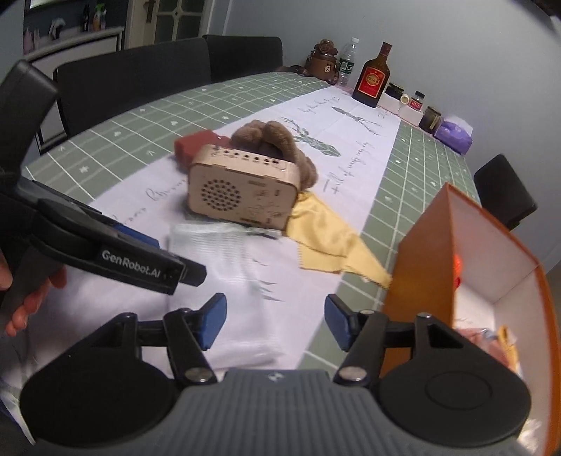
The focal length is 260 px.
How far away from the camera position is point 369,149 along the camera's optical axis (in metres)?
0.543

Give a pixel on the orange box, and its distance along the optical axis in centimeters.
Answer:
(421, 267), 23.4 centimeters

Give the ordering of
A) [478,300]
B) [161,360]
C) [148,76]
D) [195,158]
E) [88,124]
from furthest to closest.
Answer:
[148,76] > [88,124] > [478,300] > [195,158] > [161,360]

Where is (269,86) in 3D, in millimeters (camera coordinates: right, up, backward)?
(-22, 444, -692)

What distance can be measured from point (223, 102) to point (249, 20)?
2.751 ft

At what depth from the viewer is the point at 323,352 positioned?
0.739 ft

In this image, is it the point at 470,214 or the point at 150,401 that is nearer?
the point at 150,401

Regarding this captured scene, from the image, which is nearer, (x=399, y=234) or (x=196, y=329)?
(x=196, y=329)

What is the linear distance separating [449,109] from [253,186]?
986mm

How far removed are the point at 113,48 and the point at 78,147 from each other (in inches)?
65.72

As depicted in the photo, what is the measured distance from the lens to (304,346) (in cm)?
22.6

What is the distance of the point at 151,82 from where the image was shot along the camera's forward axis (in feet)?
1.607

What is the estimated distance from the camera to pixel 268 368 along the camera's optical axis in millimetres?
206

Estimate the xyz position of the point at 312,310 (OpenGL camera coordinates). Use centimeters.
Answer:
(3.5, -7.4, -25.3)

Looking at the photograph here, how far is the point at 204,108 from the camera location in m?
0.503

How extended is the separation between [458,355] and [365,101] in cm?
95.6

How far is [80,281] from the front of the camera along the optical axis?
0.208 meters

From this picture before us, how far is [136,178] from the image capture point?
31.8cm
